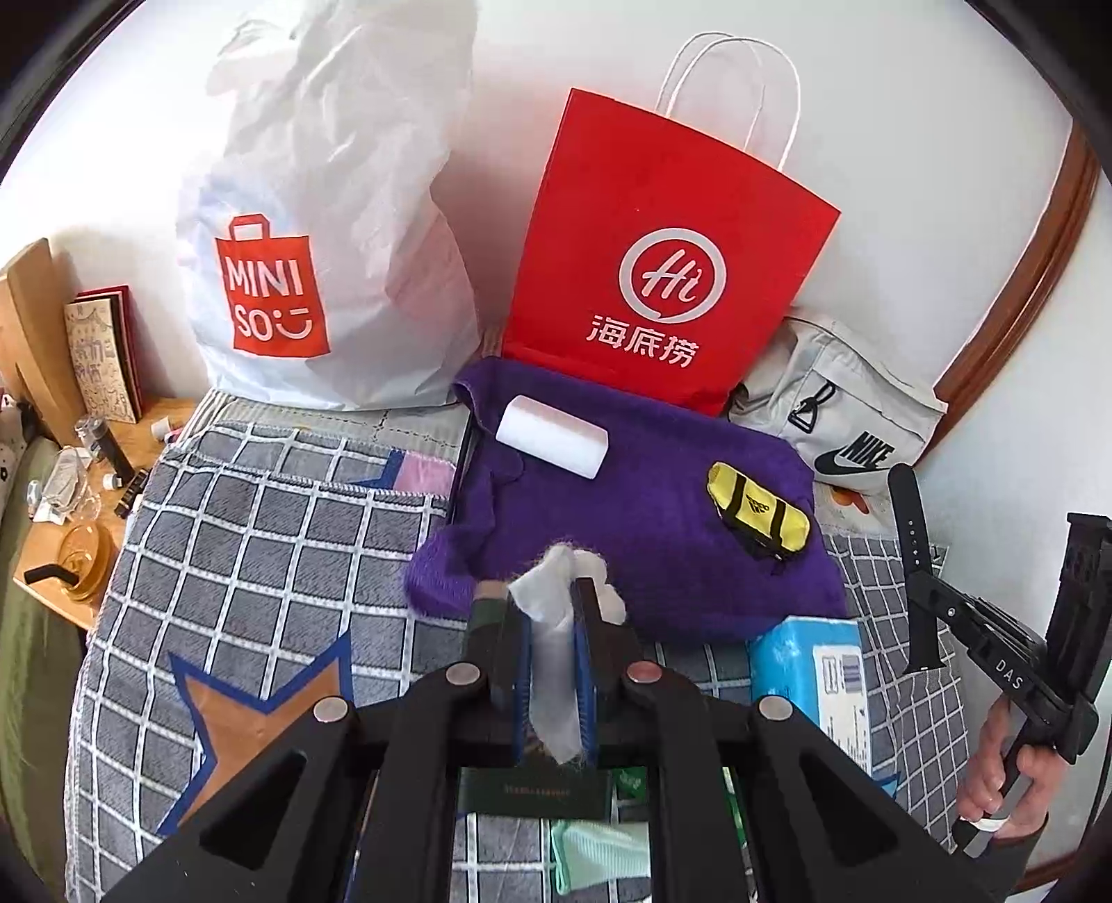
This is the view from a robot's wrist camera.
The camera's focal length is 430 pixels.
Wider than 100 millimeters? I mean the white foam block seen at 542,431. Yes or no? no
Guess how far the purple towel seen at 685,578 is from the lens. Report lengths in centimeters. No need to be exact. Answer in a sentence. The purple towel seen at 685,578 appears at a camera distance of 32 centimeters.
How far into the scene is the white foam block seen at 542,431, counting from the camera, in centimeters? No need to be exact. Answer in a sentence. From the viewpoint of this photo, the white foam block seen at 542,431 is 31 centimeters away.
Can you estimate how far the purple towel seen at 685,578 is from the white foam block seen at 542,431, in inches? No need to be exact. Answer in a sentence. The distance separating the white foam block seen at 542,431 and the purple towel seen at 685,578 is roughly 6 inches.
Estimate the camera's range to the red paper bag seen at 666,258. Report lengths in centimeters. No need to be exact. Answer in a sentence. In this image, the depth of the red paper bag seen at 666,258 is roughly 28 centimeters.
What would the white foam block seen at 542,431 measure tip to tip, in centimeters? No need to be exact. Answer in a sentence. The overall length of the white foam block seen at 542,431 works out to 8 centimeters.
